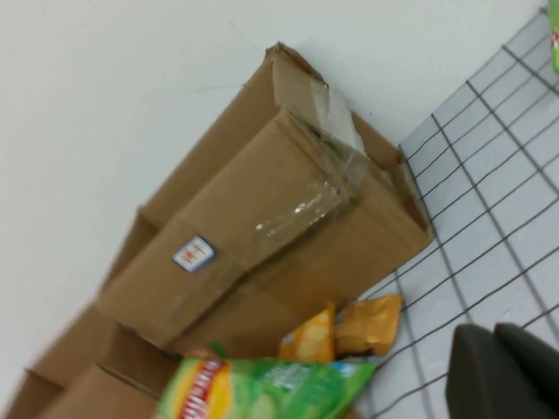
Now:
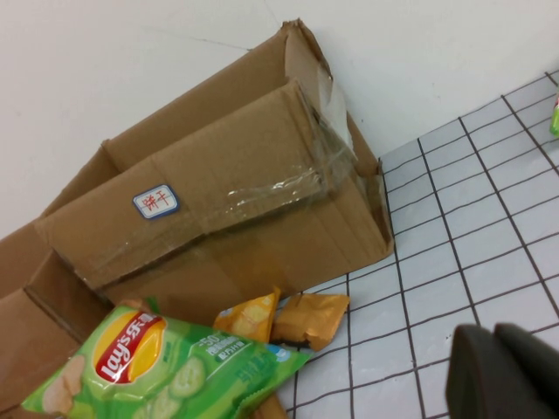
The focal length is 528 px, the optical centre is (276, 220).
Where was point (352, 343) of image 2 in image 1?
[414, 340]
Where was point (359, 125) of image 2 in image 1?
[369, 119]
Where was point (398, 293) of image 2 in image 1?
[448, 278]
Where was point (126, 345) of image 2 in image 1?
[198, 396]
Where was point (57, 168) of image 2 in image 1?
[104, 242]
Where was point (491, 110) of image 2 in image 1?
[495, 64]
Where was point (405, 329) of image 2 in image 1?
[463, 313]
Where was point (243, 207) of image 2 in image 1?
[274, 237]
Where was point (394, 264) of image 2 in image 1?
[438, 249]
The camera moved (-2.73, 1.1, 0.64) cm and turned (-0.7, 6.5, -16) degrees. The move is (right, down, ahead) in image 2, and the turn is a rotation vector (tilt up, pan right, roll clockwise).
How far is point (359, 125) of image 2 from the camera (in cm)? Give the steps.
In image 1: (369, 119)
Lens distortion: small
With the camera's turn undone = (369, 119) rotated by (0.7, -6.5, 16) degrees = (334, 135)
Shift in x = 334 - 359 = -25 px
Pixels from centre = 334 - 276 = 58 px
Depth = (focal length · move right - pixels from centre · move ahead) / shift = (528 · (-2.73) - 58 · 0.64) / (-25) = (-1441.44 - 37.12) / (-25) = -1478.56 / (-25) = 59.1 cm
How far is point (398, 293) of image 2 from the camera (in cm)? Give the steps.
In image 1: (448, 278)
Lens distortion: small
With the camera's turn undone = (448, 278) rotated by (0.7, -6.5, 16) degrees = (364, 306)
Shift in x = 364 - 398 = -34 px
Pixels from centre = 364 - 276 = 88 px
Depth = (focal length · move right - pixels from centre · move ahead) / shift = (528 · (-2.73) - 88 · 0.64) / (-34) = (-1441.44 - 56.32) / (-34) = -1497.76 / (-34) = 44.1 cm
